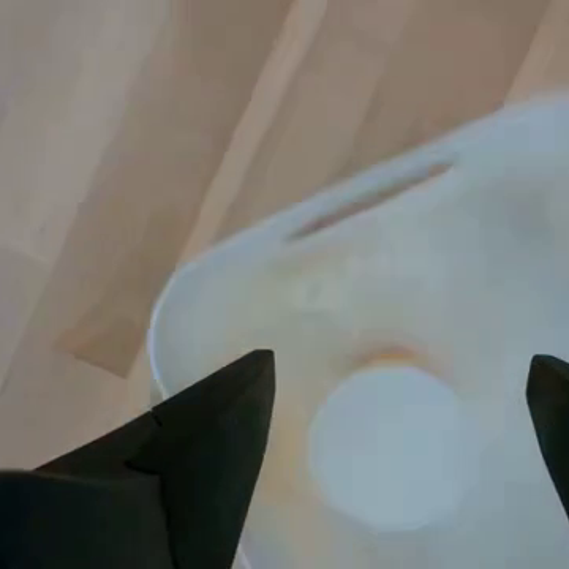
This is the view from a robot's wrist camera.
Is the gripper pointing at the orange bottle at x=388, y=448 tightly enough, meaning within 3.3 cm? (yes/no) No
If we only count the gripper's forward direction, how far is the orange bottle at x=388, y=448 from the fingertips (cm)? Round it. 7
